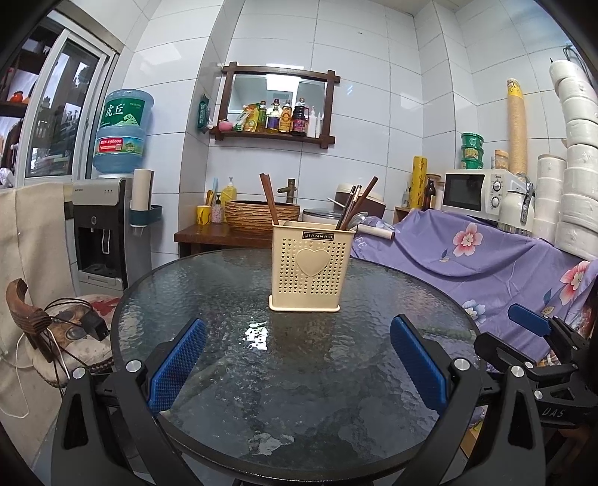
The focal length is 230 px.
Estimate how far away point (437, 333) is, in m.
0.358
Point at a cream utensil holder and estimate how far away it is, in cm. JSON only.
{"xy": [310, 254], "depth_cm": 38.5}
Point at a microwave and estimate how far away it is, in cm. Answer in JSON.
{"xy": [472, 193], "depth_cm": 87.8}
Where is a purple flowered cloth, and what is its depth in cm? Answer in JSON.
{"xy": [489, 268], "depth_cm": 63.9}
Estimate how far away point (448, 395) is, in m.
0.055
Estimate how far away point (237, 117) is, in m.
1.197
